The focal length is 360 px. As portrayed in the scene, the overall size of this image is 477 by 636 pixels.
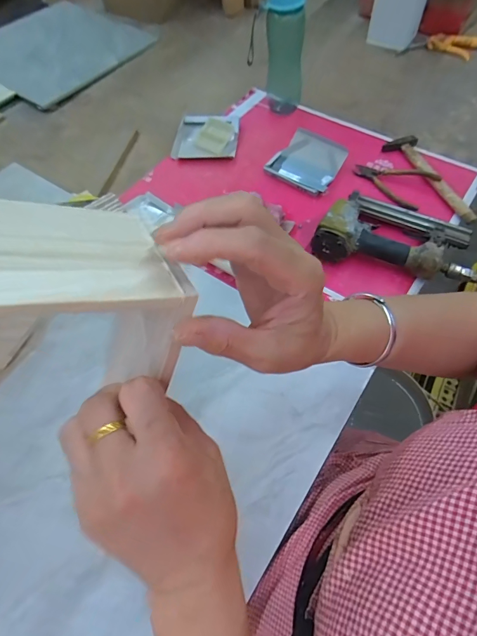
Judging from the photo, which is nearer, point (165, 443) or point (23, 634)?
point (165, 443)

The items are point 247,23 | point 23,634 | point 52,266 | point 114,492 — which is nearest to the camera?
point 52,266

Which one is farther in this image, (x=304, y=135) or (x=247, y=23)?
(x=247, y=23)

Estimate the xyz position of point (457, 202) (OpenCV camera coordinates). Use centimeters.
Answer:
(39.4, -20.8, 62.0)

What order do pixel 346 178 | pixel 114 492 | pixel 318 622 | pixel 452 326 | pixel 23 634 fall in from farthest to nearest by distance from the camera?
pixel 346 178 → pixel 23 634 → pixel 452 326 → pixel 318 622 → pixel 114 492

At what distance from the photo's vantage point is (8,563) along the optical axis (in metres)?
0.423

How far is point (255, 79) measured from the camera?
93.6cm

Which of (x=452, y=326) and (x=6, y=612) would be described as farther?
(x=6, y=612)

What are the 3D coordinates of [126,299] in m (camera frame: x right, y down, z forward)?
(-0.051, -0.009, 0.170)

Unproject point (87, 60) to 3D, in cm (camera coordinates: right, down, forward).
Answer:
(-40.4, -69.3, 96.6)

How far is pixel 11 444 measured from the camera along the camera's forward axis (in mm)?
471

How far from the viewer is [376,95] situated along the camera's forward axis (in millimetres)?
863

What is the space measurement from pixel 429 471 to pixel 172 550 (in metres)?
0.171

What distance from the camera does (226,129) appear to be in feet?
2.518

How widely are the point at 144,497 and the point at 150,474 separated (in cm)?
1.2

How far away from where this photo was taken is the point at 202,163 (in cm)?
74.0

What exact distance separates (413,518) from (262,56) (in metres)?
1.012

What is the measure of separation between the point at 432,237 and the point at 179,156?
535 mm

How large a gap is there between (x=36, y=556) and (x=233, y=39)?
1.256 m

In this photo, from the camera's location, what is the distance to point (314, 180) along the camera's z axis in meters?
0.683

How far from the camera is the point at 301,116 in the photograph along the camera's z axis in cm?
82.2

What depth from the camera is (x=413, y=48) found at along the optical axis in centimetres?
91.5

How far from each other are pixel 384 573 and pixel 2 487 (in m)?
0.438
